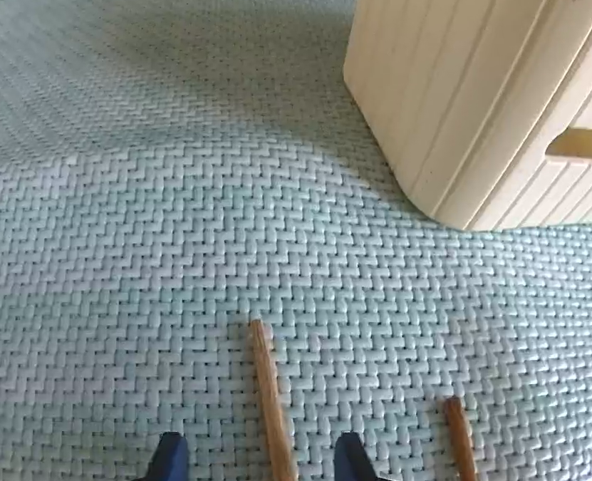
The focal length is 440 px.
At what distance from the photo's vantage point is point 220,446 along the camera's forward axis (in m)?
0.127

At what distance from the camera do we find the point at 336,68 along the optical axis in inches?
9.78

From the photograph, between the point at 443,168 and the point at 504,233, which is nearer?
the point at 443,168

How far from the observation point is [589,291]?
182 mm

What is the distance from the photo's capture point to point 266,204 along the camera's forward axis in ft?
0.593

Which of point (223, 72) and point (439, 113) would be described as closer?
point (439, 113)

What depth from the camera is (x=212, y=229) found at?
172 millimetres

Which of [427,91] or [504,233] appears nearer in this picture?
[427,91]

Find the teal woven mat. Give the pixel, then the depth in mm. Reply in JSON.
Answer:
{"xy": [47, 232], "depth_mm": 163}

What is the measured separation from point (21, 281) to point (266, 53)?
0.601 feet

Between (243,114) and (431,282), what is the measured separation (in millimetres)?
119

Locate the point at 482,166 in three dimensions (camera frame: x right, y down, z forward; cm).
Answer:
(6.9, -3.0, 15.2)

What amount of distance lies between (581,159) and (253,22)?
8.39 inches

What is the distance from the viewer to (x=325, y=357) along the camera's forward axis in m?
0.148

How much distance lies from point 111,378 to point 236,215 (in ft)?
0.262

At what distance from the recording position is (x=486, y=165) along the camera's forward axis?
152mm

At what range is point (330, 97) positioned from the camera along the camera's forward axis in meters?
0.231

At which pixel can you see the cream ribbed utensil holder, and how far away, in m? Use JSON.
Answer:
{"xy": [496, 74], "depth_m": 0.125}

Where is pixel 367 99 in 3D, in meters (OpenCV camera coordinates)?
(0.036, -0.070, 0.208)
